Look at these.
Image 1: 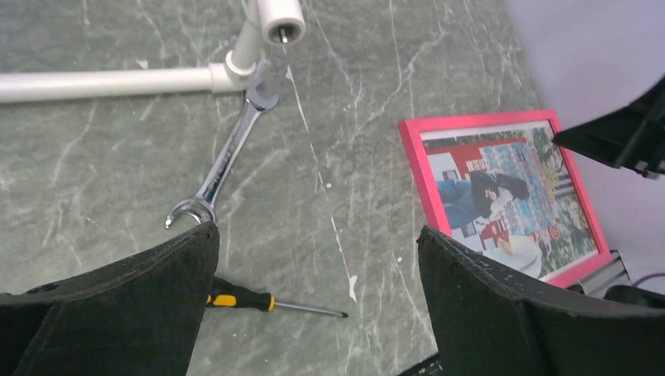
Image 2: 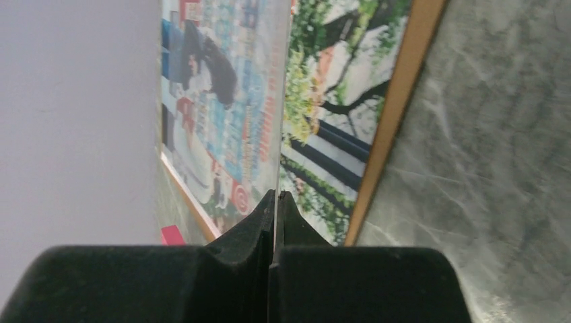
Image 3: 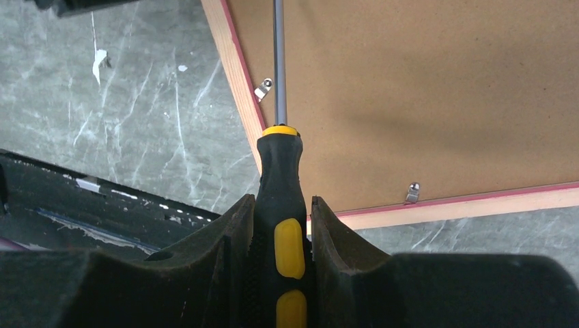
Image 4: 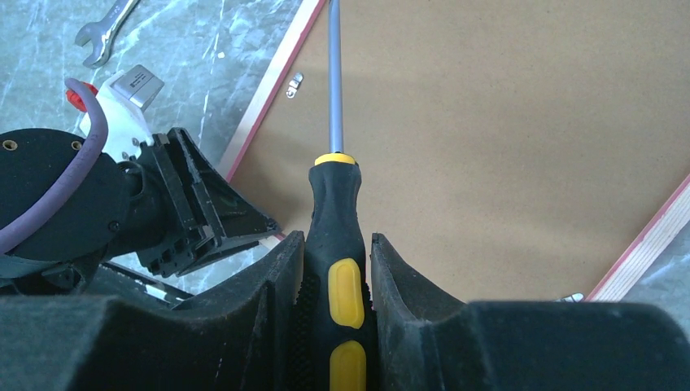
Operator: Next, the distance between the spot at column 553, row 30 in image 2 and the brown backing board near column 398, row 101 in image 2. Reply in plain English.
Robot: 5.6 cm
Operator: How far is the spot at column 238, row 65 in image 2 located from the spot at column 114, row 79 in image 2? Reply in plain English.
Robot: Straight line: 32.0 cm.
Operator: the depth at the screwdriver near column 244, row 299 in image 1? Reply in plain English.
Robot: Maybe 34.5 cm.
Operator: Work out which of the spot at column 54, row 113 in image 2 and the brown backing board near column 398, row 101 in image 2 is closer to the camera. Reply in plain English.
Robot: Should be the brown backing board near column 398, row 101 in image 2.
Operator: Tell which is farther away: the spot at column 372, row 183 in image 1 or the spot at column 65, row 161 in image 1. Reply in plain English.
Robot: Probably the spot at column 372, row 183 in image 1.
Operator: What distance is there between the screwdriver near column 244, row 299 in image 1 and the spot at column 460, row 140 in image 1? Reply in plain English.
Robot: Estimated: 43.6 cm.
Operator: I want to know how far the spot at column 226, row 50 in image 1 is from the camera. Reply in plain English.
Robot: I'd say 43.1 cm.
